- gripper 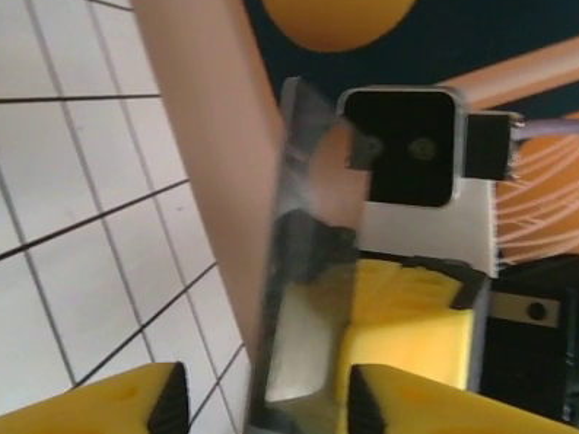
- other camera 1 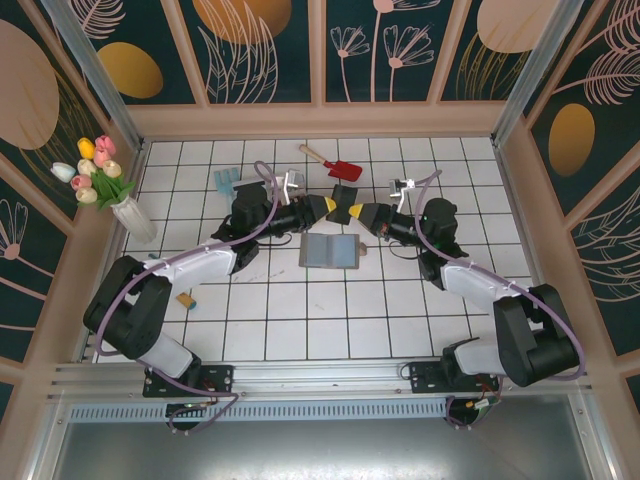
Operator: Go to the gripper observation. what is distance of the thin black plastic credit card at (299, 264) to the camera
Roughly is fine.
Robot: 4 inches.
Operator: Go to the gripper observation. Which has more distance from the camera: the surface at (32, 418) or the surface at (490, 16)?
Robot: The surface at (490, 16).
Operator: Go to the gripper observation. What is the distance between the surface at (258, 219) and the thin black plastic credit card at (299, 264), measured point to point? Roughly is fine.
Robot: 24 inches.
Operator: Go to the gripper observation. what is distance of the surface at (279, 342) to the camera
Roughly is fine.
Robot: 4 inches.
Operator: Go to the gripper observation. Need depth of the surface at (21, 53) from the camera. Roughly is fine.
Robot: 16 inches.
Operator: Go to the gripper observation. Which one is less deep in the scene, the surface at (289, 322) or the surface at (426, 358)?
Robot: The surface at (289, 322).
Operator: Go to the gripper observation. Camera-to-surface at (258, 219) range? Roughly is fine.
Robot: 28 inches.
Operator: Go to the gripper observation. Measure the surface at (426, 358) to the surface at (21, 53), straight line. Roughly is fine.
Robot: 16 inches.
